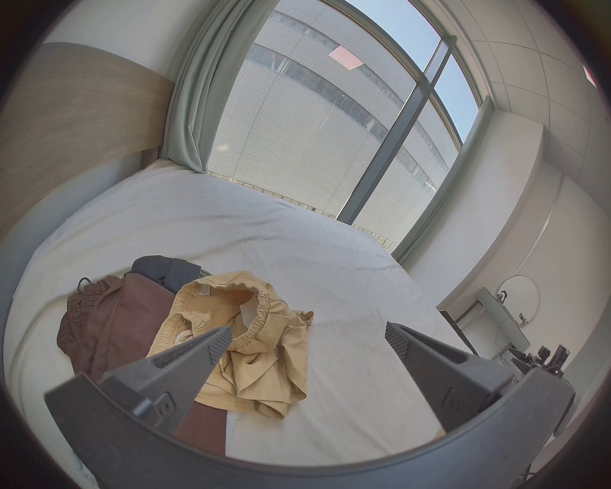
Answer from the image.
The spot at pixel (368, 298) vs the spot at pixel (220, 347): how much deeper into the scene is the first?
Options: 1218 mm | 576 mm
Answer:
576 mm
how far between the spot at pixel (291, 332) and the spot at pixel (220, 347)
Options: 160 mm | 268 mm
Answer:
268 mm
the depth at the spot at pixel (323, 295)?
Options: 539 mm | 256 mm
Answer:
539 mm
